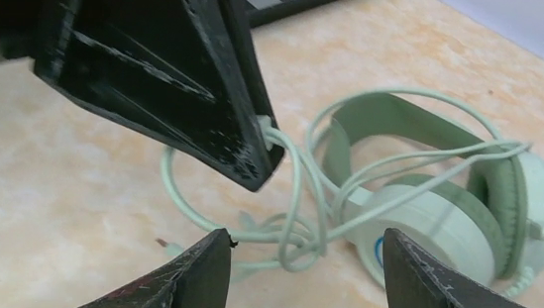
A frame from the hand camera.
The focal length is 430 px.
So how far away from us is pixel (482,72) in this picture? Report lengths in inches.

Approx. 20.3 in.

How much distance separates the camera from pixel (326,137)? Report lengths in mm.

Approx. 423 mm.

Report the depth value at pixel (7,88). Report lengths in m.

Approx. 0.441 m.

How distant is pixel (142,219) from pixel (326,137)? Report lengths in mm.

Approx. 186 mm.

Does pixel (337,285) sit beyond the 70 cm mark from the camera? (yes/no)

No.

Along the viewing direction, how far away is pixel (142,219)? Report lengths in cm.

Approx. 35.2 cm.

